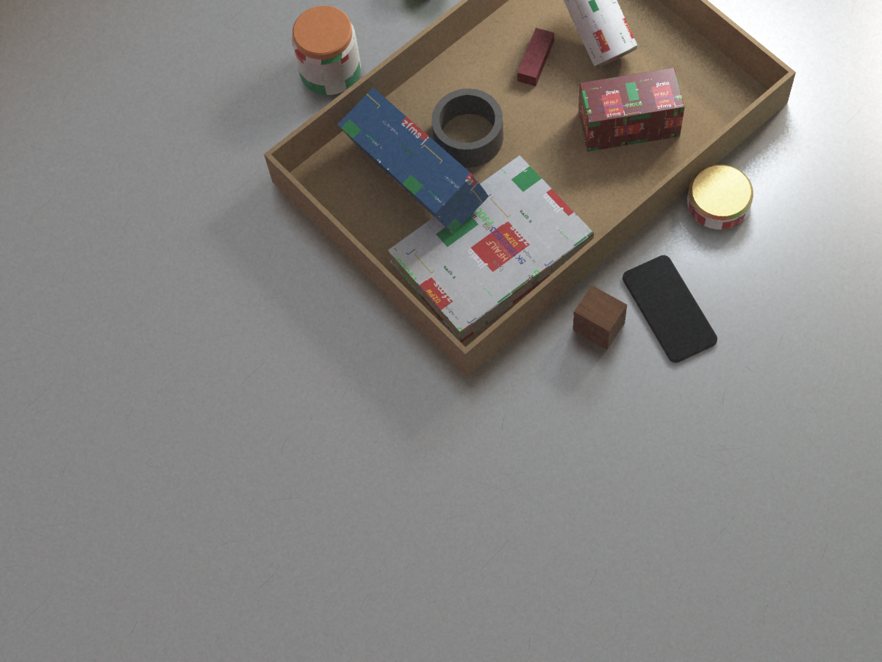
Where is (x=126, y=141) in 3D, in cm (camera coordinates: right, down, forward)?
(-44.3, -26.6, 219.9)

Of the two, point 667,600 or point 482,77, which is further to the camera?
point 482,77

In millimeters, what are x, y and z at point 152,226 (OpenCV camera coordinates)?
(-395, -143, 2140)

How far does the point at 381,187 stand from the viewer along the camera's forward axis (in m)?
2.14

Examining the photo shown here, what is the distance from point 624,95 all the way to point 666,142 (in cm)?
10.0

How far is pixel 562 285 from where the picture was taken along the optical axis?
2.03m

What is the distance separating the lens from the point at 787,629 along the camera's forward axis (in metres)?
1.87

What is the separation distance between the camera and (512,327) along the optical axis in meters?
2.01

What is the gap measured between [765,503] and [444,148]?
63.7 centimetres

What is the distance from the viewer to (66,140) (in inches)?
86.80

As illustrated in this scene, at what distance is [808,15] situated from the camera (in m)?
2.22

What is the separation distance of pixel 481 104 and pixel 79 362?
2.116 ft

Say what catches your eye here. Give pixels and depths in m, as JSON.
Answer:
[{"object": "phone", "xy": [669, 309], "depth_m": 2.038}, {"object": "jar", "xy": [325, 50], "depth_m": 2.121}]

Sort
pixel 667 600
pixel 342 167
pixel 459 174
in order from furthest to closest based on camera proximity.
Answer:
pixel 342 167
pixel 459 174
pixel 667 600

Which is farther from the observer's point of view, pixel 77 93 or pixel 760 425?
pixel 77 93

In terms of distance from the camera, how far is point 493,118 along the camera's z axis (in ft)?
7.05

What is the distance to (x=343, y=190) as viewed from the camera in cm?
214.3

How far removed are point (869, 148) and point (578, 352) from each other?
49.9 cm
